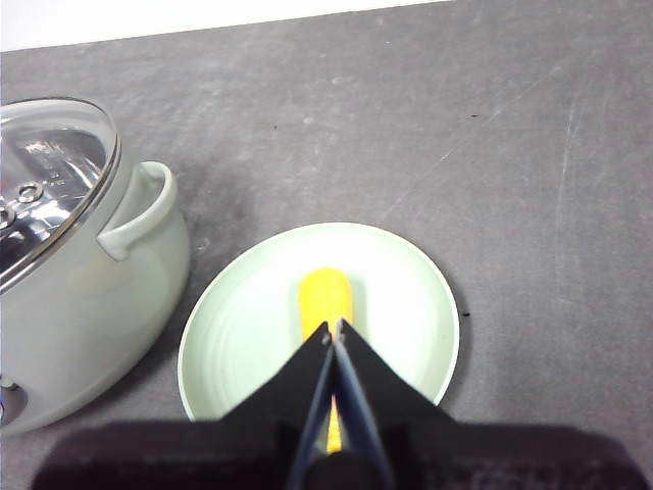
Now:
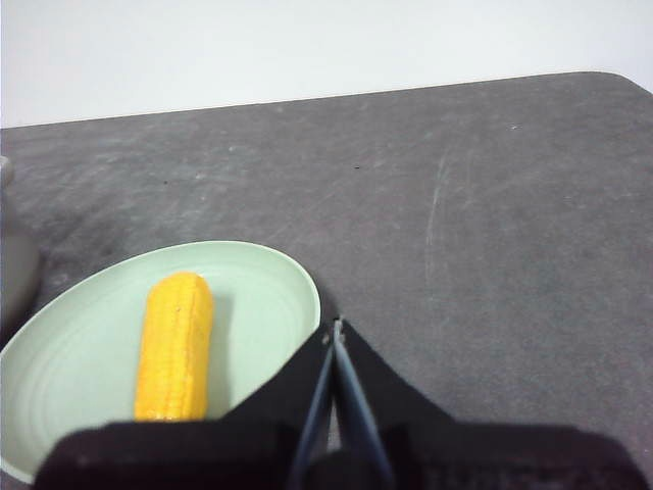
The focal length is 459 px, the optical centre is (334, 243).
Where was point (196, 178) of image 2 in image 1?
[304, 122]
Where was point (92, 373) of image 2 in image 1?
[256, 351]
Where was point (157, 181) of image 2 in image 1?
[267, 124]
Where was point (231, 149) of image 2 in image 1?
[334, 82]
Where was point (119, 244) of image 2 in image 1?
[248, 206]
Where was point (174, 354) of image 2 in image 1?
hidden
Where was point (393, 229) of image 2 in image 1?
[519, 206]
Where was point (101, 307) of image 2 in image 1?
[251, 285]
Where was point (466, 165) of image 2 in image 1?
[601, 120]
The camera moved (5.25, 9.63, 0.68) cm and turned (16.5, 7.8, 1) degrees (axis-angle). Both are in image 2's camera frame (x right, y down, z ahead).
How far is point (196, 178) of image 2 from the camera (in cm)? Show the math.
In image 1: (304, 122)
Lens distortion: small
Corrected for the turn = (304, 122) rotated by (-16.5, -7.8, -1) degrees = (241, 257)
Parallax in y = 257 − 178 = 79 px
Pixels from centre = 257 − 243 = 14 px
Depth = (focal length × move down − pixels from centre × move ahead) / parallax = (459 × 9.63 − 14 × 0.68) / 79 = (4420.17 − 9.52) / 79 = 4410.65 / 79 = 55.8 cm
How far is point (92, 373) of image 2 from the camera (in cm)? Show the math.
In image 1: (256, 351)
Lens distortion: small
Corrected for the turn = (256, 351) rotated by (-16.5, -7.8, -1) degrees = (179, 515)
Parallax in y = 515 − 373 = 142 px
Pixels from centre = 515 − 243 = 272 px
Depth = (focal length × move down − pixels from centre × move ahead) / parallax = (459 × 9.63 − 272 × 0.68) / 142 = (4420.17 − 184.96) / 142 = 4235.21 / 142 = 29.8 cm
